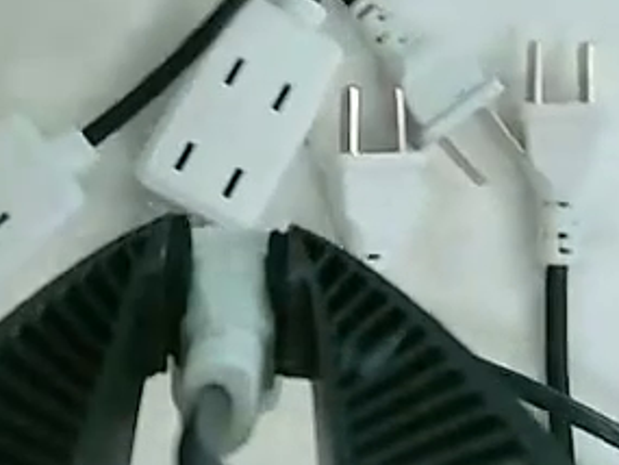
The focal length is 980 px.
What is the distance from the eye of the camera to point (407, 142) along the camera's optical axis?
226 millimetres

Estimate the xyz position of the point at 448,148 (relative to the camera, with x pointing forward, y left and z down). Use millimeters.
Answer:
(233, -33, -20)

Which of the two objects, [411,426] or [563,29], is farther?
[563,29]

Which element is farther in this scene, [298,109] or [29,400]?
[298,109]

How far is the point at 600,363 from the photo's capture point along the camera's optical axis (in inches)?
9.35

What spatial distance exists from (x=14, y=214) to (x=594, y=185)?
13.6cm

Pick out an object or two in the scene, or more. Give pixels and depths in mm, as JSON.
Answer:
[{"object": "white held plug", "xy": [220, 344], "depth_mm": 119}]

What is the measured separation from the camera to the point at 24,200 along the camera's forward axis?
20.3 cm

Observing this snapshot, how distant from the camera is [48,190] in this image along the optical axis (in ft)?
0.667

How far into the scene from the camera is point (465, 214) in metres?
0.235

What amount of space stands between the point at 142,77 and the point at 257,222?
48 millimetres

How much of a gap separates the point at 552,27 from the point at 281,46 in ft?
0.239

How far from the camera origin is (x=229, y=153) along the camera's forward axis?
20.9 centimetres

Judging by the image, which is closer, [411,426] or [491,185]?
[411,426]

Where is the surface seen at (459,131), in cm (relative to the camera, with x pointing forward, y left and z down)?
(23.3, -3.6, -2.4)

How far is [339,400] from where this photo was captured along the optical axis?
0.101 m

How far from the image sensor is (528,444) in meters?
0.093

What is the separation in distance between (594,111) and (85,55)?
4.75 inches
